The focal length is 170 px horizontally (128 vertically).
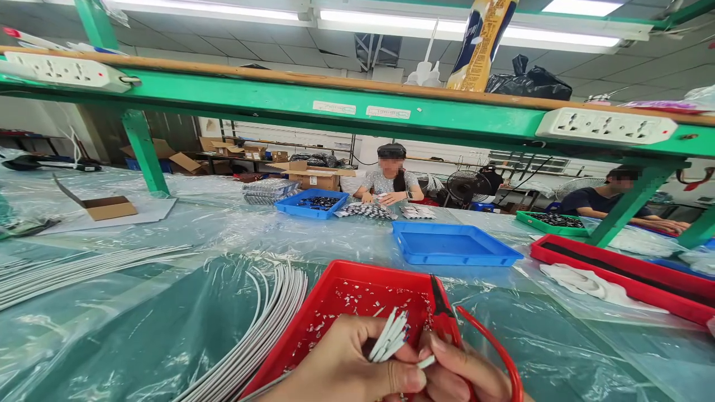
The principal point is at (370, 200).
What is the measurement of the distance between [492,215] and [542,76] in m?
1.021

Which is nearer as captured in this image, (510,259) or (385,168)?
(510,259)

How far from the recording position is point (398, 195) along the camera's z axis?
81.9cm

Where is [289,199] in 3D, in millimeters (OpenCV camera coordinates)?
(-415, -4, 889)

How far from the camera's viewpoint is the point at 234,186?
1048mm

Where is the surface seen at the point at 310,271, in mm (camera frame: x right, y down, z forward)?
(-149, 234, 432)

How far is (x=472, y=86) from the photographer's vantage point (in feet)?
0.943

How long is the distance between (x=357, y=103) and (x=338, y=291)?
0.489 metres

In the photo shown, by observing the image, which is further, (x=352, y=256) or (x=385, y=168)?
(x=385, y=168)

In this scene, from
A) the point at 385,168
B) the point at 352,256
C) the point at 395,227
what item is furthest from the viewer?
the point at 385,168

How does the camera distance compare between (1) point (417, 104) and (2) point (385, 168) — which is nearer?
(1) point (417, 104)

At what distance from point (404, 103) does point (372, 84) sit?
64 millimetres

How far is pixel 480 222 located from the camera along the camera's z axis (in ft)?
3.137

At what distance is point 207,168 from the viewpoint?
311.3 centimetres

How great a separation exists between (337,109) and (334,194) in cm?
78.7

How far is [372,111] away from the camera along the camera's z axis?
0.982ft

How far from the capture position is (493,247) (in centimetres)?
63.8

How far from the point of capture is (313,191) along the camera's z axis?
3.438 ft

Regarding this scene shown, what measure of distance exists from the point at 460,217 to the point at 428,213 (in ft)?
0.593

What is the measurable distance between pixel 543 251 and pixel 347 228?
71.8cm

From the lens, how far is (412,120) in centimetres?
30.4

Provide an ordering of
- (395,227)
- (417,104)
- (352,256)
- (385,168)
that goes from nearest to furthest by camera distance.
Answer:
(417,104) < (352,256) < (395,227) < (385,168)

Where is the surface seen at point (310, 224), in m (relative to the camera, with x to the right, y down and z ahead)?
(-0.243, 0.133, 0.697)
